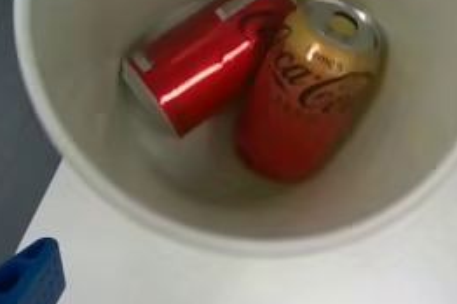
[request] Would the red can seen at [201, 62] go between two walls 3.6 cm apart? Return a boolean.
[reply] false
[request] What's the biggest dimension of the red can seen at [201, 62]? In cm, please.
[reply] 11.6
